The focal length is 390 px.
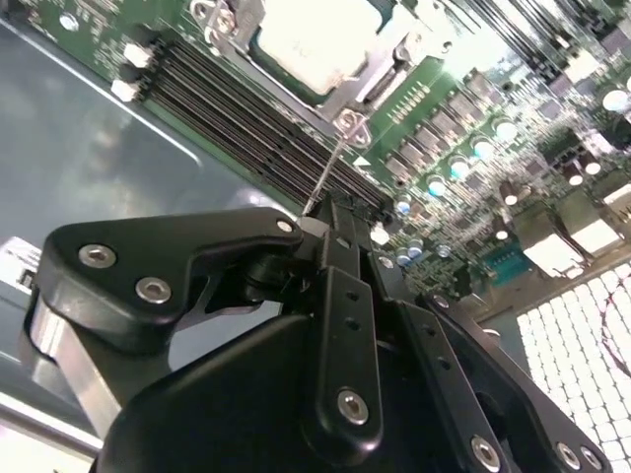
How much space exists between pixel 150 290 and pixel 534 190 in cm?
19.2

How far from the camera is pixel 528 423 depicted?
0.08 metres

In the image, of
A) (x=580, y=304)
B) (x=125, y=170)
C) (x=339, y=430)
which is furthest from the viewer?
(x=125, y=170)

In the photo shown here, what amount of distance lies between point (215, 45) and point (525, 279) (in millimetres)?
196

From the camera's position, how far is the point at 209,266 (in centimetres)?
9.0

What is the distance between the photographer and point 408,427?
2.82 inches

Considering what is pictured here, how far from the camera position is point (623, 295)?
164 millimetres

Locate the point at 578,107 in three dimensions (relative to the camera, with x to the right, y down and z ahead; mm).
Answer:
(115, -55, 168)

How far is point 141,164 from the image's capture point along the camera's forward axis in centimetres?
20.6

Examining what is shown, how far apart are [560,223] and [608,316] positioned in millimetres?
48

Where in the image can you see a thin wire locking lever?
[328, 168]

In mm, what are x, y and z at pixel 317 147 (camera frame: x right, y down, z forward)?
(2, -45, 203)

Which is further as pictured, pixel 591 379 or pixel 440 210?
pixel 440 210

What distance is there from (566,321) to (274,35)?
183 millimetres

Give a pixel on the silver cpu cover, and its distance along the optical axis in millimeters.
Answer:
(382, 80), 173 millimeters

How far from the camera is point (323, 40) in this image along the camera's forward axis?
0.540 ft

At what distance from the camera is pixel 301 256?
0.11 meters

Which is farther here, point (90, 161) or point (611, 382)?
point (90, 161)

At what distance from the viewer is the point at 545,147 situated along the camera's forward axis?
18.1 cm
